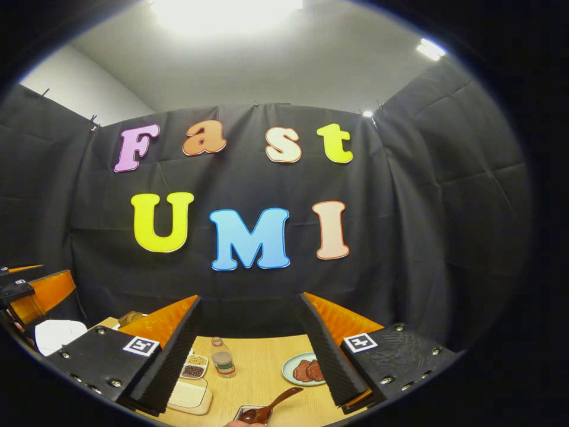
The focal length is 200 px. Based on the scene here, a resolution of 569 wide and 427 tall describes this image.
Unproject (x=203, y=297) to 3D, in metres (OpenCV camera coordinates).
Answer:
(-0.325, 0.405, 0.675)

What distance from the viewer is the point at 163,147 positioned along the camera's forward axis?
76.5 cm

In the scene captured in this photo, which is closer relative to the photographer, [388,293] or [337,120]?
[388,293]

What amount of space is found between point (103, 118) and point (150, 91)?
76.9cm

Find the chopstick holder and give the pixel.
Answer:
(243, 410)

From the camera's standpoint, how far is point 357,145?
1040 mm

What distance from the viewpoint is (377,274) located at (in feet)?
2.757

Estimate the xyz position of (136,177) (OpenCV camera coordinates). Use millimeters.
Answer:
(-706, -212, 699)

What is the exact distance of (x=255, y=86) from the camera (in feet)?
5.839

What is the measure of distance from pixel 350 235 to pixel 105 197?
123.8 centimetres

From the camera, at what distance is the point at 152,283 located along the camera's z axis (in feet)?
2.065

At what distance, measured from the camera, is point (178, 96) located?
1.662m

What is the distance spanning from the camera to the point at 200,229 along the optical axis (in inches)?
28.96

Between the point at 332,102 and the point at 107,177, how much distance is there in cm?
260.2

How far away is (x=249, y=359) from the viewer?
0.458 m

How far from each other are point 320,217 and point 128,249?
35.75 inches

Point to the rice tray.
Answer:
(190, 394)

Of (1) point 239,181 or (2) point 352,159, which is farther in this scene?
(2) point 352,159
